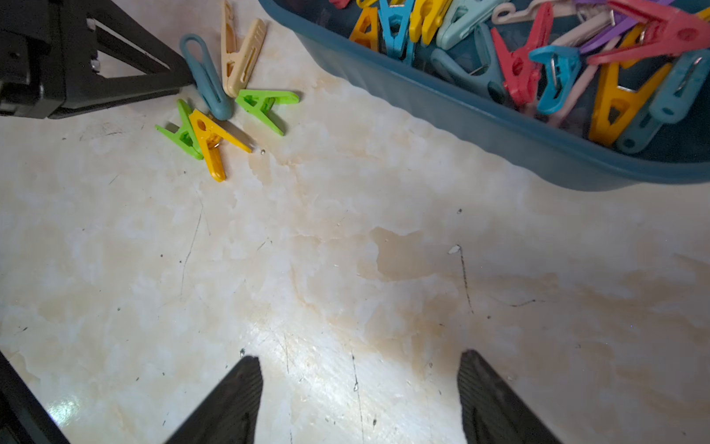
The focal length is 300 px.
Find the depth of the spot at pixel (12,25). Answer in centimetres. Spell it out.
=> Thirteen centimetres.
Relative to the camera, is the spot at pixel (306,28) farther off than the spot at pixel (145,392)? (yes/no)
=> No.
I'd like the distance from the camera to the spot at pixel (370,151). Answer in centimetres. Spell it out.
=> Nineteen centimetres.
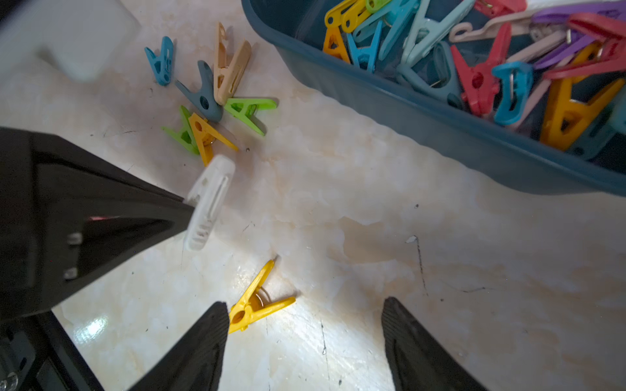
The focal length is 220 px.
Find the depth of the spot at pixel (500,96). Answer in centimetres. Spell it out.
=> Thirteen centimetres.
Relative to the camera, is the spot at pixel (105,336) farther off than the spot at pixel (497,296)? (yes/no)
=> Yes.
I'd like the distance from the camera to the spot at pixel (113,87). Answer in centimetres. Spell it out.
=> Twenty-five centimetres.
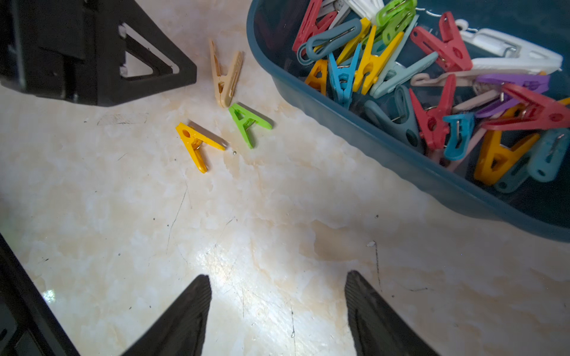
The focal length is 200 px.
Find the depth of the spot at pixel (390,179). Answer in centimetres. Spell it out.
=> Seventeen centimetres.
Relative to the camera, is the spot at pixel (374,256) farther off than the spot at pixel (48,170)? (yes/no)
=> No.
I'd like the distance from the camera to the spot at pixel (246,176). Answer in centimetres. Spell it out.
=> Nineteen centimetres.
